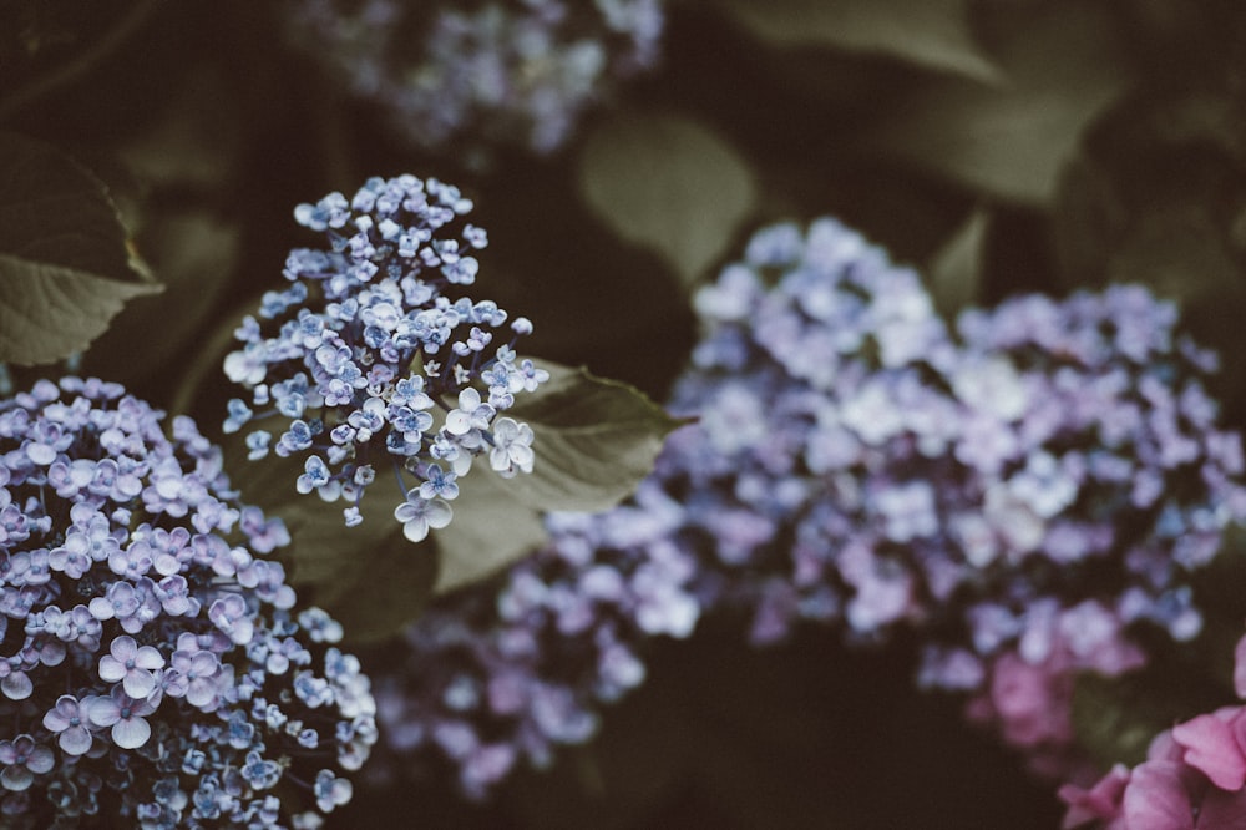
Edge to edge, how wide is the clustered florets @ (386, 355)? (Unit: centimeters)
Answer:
11.4 cm
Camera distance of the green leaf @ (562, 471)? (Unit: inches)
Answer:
22.8 in
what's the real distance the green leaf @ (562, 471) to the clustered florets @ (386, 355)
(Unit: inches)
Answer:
3.7 in
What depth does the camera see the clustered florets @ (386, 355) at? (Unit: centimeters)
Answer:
50.8 cm
